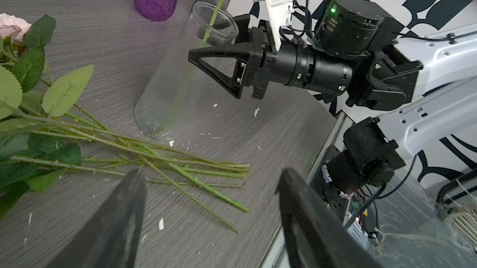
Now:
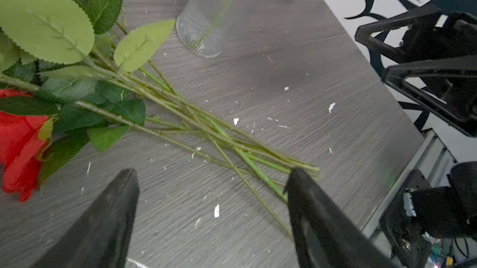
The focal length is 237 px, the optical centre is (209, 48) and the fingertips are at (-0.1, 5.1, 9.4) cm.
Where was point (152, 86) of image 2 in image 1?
[84, 127]
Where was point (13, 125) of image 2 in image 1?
out of view
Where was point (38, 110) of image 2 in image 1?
out of view
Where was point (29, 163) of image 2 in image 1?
out of view
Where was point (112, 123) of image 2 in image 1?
[49, 171]
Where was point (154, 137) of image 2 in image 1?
[93, 175]
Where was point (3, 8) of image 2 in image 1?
out of view
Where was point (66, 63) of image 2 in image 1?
out of view
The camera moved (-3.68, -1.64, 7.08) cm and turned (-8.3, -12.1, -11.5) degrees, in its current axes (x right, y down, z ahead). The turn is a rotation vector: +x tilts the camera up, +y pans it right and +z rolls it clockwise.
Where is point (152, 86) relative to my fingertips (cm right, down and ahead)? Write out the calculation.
Match in image 1: (84, 127)
Lens distortion: small, but non-square pixels can throw off triangulation
Estimated depth ≈ 23.5 cm
Right of the camera ≈ -5.7 cm
Down from the camera ≈ 3.5 cm
From the fingertips = (right, down, depth) − fingertips = (-5.7, 3.5, 23.5) − (-0.1, 5.1, 9.4) = (-5.6, -1.6, 14.1) cm
Between the fingers? no
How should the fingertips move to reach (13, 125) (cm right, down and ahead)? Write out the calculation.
Match in image 1: out of view, so can't triangulate
Estimated depth ≈ 16.6 cm
Right of the camera ≈ -13.9 cm
Down from the camera ≈ 5.1 cm
From the fingertips = (right, down, depth) − fingertips = (-13.9, 5.1, 16.6) − (-0.1, 5.1, 9.4) = (-13.8, 0.0, 7.2) cm
Between the fingers? no
